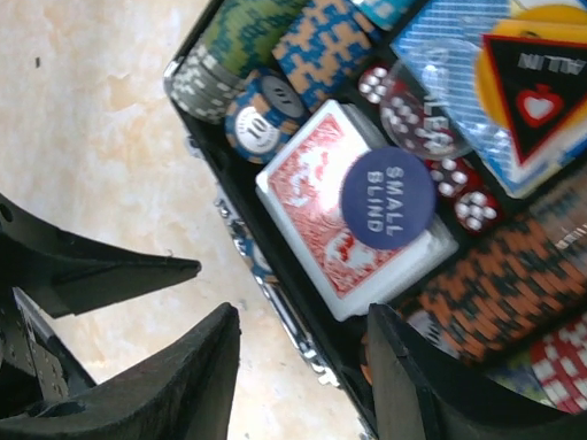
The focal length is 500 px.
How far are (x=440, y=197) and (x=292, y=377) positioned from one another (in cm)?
15.4

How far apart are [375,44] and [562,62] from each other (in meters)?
0.087

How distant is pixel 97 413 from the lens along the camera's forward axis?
0.070 meters

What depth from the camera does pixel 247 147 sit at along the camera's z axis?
0.956 feet

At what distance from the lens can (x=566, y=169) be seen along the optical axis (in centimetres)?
18.6

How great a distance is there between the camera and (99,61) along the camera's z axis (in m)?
0.422

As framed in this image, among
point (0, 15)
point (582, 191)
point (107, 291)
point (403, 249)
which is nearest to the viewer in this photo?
point (582, 191)

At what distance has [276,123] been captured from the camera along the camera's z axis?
25.7cm

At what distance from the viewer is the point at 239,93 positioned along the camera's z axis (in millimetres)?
287

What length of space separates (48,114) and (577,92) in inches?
17.61

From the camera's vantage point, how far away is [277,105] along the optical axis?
261 mm

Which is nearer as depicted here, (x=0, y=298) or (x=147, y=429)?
(x=147, y=429)

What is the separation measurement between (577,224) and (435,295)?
0.202 ft

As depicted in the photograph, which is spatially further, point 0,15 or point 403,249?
point 0,15

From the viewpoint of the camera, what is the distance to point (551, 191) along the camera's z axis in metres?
0.184

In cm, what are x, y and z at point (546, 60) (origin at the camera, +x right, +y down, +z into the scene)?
(9.3, -5.9, 18.0)

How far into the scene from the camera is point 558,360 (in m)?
0.174

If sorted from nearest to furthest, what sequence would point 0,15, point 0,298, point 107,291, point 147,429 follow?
point 147,429 < point 0,298 < point 107,291 < point 0,15

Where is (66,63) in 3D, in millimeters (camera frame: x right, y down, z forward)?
(-200, -137, 453)

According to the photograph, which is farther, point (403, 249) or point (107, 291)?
point (107, 291)

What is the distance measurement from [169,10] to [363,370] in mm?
287

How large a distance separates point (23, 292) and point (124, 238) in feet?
0.634

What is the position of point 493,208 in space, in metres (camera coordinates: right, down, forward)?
(0.085, -0.005, 0.206)
